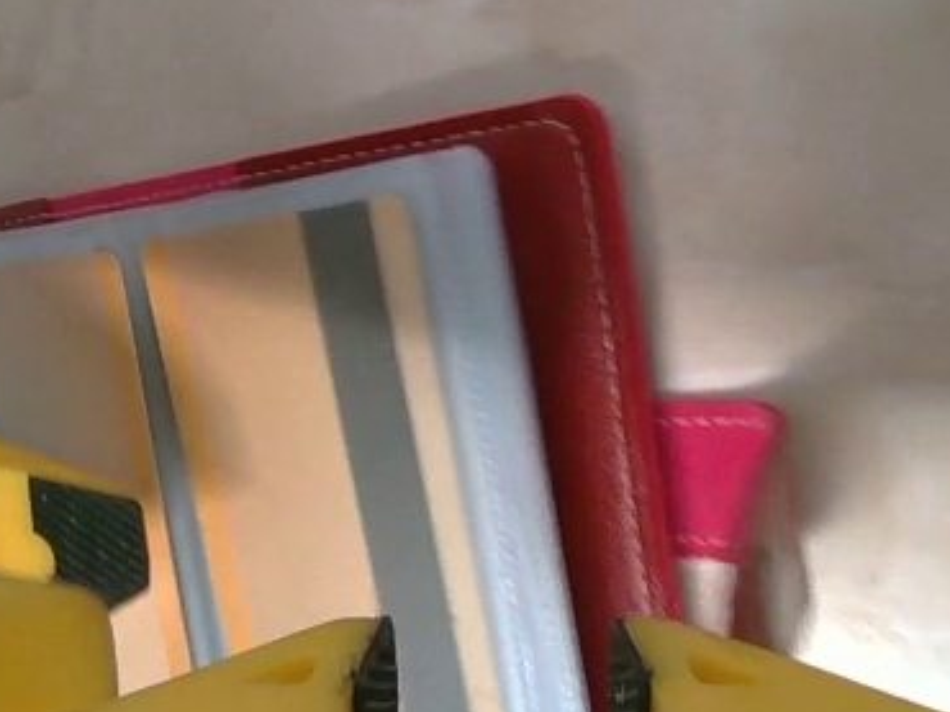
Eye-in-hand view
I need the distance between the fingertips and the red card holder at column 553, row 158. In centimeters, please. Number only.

6.4

